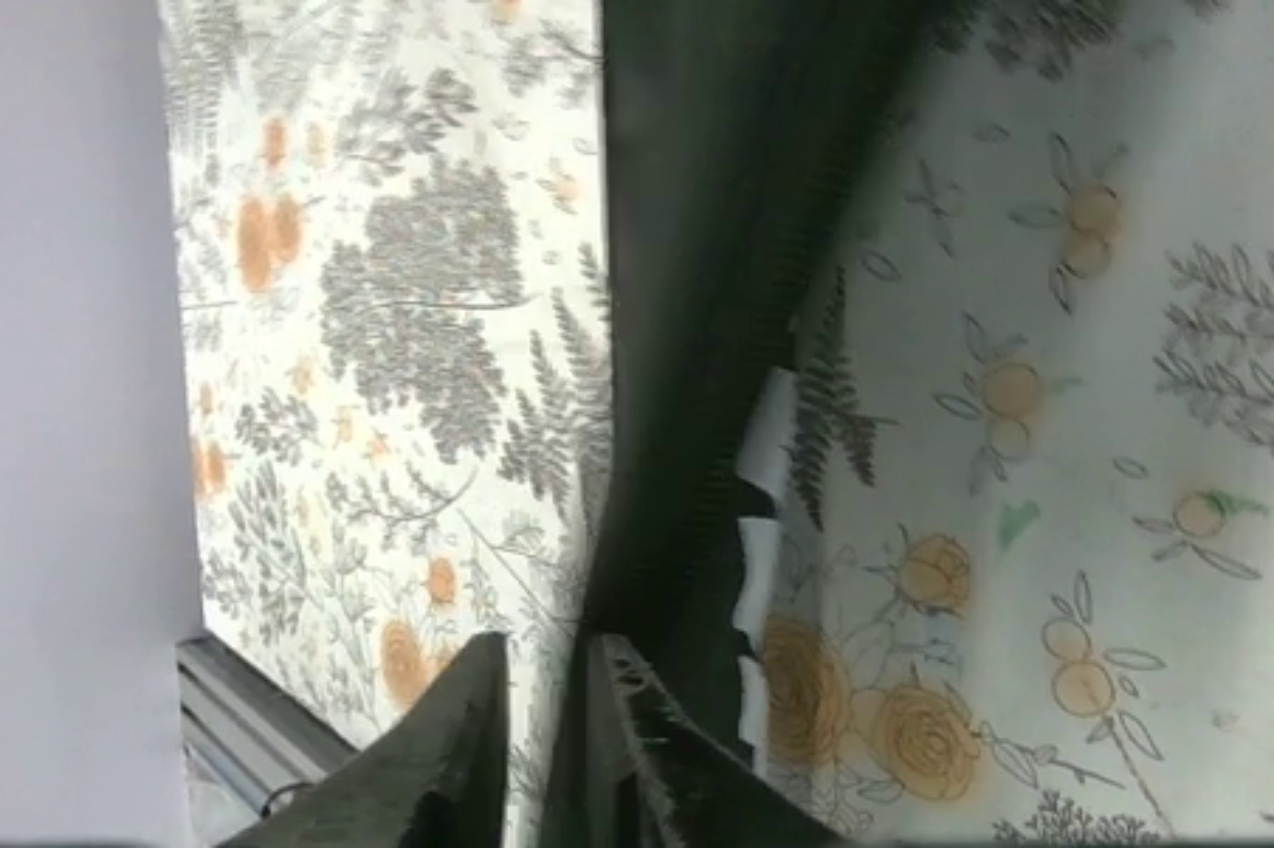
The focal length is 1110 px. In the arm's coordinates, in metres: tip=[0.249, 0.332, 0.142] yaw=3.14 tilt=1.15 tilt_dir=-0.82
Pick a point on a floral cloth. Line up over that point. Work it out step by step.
Floral cloth: pixel (381, 7)
Where the gripper would land: (1065, 569)
Error right in the image ~ -0.263 m
Error up in the image ~ 0.172 m
Image right, in the arm's axes = (cos(yaw), sin(yaw)) = (cos(3.14), sin(3.14)) = (-1.000, 0.002)
Image up, in the arm's axes = (-sin(yaw), cos(yaw)) = (-0.002, -1.000)
Move = error right * image right + error up * image up = -0.263 * (-1.000, 0.002) + 0.172 * (-0.002, -1.000) = (0.263, -0.173) m
Target = tip + move = (0.249, 0.332) + (0.263, -0.173) = (0.512, 0.159) m
Length of the move = sqrt(0.263**2 + (-0.173)**2) = 0.315 m
Already lined up (within 0.02 m)? 0.315 >= 0.02, so no
